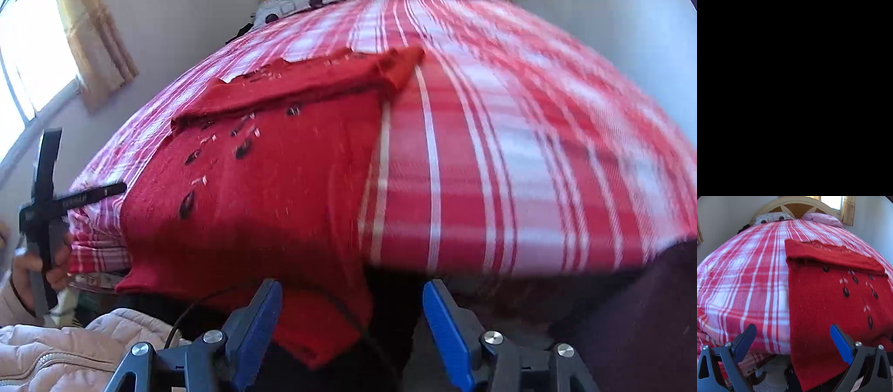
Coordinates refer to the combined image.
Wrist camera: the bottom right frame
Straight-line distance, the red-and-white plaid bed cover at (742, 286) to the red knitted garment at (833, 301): 19.5 centimetres.
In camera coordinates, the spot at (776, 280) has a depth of 19.6 centimetres.
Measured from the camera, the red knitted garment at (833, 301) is 16.2 centimetres away.
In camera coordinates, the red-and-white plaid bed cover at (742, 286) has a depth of 18.6 centimetres.
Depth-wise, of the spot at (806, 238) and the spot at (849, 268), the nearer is the spot at (849, 268).
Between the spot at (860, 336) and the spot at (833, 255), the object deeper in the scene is the spot at (833, 255).
